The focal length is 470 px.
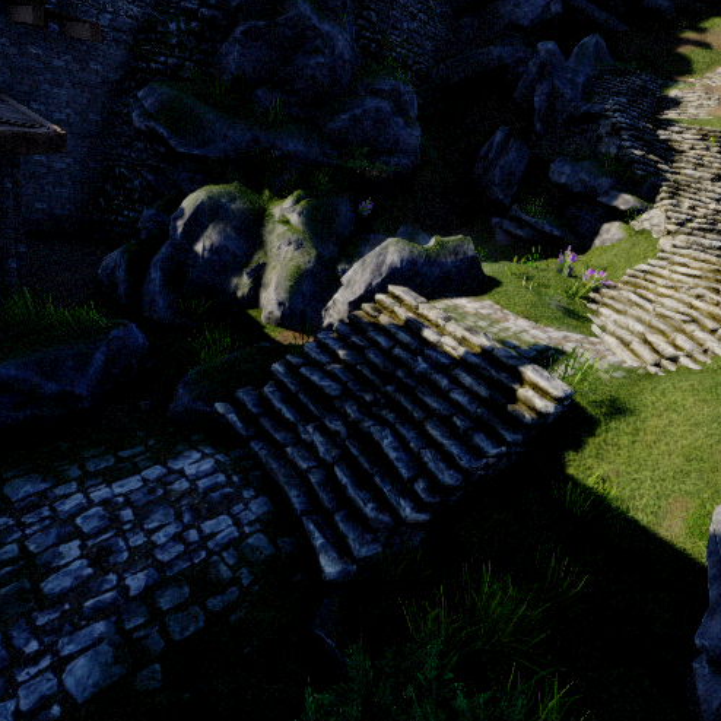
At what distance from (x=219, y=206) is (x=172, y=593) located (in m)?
9.51

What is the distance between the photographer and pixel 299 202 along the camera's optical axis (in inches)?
522

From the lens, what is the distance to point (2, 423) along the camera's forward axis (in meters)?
6.92

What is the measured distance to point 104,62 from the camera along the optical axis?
1487 centimetres

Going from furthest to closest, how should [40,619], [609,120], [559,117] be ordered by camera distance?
1. [559,117]
2. [609,120]
3. [40,619]

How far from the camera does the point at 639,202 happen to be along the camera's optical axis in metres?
12.8

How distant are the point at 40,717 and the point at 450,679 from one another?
11.7ft

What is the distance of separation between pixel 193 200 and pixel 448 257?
664cm

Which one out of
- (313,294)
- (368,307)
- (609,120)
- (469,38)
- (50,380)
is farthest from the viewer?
(469,38)

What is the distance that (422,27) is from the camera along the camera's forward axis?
20.7 meters

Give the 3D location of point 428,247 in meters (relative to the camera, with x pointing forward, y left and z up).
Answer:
(9.49, -1.43, 2.37)

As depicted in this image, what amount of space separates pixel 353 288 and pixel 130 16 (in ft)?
43.8

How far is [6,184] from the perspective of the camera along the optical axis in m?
8.69

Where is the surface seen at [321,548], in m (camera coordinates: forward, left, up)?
(5.68, 0.43, -2.19)

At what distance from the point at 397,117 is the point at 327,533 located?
50.8 feet

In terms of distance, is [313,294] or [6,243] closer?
[6,243]

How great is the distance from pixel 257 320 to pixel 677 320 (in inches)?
366

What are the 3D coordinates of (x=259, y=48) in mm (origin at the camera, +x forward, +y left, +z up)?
(14543, 3178, 9918)

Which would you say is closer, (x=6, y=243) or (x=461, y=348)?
(x=461, y=348)

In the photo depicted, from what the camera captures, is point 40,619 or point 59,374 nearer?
point 40,619

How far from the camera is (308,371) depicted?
7.85 meters

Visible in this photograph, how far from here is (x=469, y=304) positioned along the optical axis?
31.1ft

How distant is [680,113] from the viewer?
16.3m
